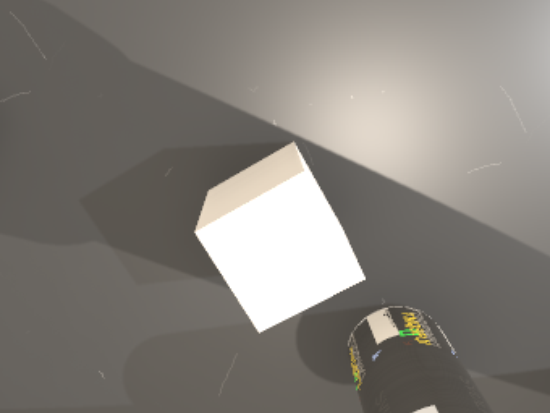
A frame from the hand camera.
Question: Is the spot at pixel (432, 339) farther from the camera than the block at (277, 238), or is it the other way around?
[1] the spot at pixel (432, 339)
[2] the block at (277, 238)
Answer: [1] the spot at pixel (432, 339)

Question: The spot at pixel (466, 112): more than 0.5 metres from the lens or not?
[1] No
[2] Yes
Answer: [1] No

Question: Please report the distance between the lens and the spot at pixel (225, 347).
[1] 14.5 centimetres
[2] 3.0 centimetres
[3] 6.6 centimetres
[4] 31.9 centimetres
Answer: [4] 31.9 centimetres

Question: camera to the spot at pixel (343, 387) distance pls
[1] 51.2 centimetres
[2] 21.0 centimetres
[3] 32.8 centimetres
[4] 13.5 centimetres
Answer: [3] 32.8 centimetres

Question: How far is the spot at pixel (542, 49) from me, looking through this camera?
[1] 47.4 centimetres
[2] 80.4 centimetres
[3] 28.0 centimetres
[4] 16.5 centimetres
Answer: [3] 28.0 centimetres

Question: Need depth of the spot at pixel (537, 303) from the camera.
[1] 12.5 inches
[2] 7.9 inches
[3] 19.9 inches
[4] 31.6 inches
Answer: [1] 12.5 inches

